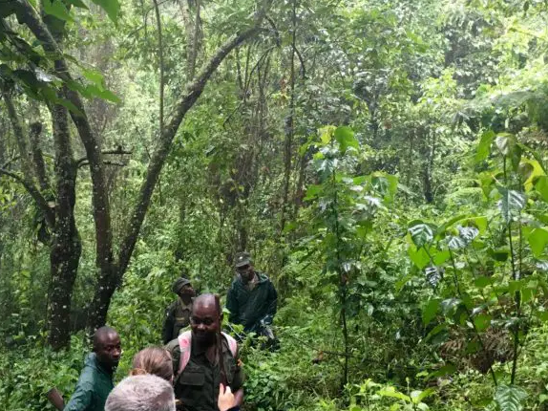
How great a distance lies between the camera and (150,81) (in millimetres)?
12959

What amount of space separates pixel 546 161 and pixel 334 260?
2.84 metres

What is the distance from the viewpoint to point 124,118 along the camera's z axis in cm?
1317

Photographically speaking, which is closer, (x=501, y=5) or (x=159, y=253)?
(x=501, y=5)

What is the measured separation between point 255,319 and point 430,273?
8.92 ft

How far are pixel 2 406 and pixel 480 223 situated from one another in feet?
17.3

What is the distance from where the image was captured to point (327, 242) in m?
4.45

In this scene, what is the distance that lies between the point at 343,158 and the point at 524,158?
169 centimetres

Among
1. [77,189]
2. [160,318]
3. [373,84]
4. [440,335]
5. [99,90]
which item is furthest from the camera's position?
[77,189]

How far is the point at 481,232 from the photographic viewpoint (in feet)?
10.6

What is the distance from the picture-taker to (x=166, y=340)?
18.9 feet

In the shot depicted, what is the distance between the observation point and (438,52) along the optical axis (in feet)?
45.2

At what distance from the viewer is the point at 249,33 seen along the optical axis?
725 cm

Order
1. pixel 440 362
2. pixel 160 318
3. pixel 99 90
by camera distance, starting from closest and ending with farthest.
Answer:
pixel 99 90 → pixel 440 362 → pixel 160 318

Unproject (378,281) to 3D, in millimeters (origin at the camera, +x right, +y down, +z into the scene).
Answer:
(762, 555, 4765)

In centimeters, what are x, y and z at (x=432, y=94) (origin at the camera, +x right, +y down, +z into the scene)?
(275, -198, 1111)

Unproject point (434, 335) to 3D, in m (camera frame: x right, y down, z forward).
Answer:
(0.80, 0.65, 3.30)

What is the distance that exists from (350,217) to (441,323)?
124 centimetres

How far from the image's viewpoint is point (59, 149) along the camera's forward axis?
6492 mm

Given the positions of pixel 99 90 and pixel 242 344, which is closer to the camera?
pixel 99 90

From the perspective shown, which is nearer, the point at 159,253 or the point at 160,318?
the point at 160,318

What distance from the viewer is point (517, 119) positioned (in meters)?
8.05

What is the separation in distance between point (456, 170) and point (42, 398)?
32.2 ft
